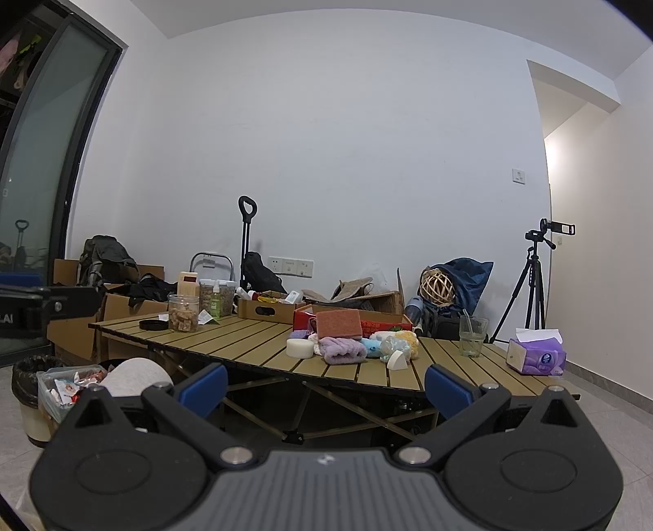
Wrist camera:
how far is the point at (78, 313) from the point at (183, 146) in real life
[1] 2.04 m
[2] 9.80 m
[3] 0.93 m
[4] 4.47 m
[1]
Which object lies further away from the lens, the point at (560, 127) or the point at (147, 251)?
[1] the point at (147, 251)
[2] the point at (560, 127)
[2]
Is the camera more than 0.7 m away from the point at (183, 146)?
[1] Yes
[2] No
[1]
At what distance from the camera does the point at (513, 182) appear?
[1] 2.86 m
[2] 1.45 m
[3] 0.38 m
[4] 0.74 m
[2]
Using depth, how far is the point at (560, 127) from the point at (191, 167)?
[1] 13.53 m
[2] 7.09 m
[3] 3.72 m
[3]
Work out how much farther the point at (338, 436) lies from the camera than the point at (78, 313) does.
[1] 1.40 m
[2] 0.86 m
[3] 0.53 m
[3]
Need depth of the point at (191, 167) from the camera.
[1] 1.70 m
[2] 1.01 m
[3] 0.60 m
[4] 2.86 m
[1]
